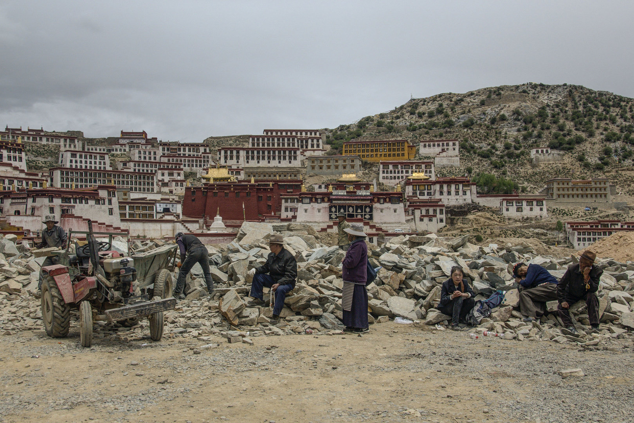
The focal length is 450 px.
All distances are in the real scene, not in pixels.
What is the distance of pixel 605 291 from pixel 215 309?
8325 mm

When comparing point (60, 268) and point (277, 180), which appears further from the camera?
point (277, 180)

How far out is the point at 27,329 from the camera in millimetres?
8375

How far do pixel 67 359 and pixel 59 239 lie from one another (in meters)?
6.71

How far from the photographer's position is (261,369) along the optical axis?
6086 millimetres

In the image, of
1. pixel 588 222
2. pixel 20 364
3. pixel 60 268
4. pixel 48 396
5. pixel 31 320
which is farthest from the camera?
pixel 588 222

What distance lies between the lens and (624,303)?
915 cm

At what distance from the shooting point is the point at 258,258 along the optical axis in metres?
12.1

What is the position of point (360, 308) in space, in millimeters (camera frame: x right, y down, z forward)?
(807, 1792, 8281)

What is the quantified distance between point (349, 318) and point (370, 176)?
235 feet

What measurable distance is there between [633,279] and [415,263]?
517 centimetres

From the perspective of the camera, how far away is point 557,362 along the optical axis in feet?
20.7

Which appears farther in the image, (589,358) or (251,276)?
(251,276)

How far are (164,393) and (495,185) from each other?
7657 centimetres

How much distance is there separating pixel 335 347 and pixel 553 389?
317 centimetres

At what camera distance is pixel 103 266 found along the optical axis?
284 inches

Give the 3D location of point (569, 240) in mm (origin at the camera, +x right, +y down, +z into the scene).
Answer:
(30147, 3433, 53406)

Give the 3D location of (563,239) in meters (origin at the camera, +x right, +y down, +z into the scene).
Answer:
(30.38, 3.40, 55.19)

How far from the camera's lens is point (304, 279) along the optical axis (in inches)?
416

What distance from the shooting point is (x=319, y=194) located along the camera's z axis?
46.1 m

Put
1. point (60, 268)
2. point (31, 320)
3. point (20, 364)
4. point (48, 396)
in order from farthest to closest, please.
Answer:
point (31, 320)
point (60, 268)
point (20, 364)
point (48, 396)

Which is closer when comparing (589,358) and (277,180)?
(589,358)

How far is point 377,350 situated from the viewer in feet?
23.3
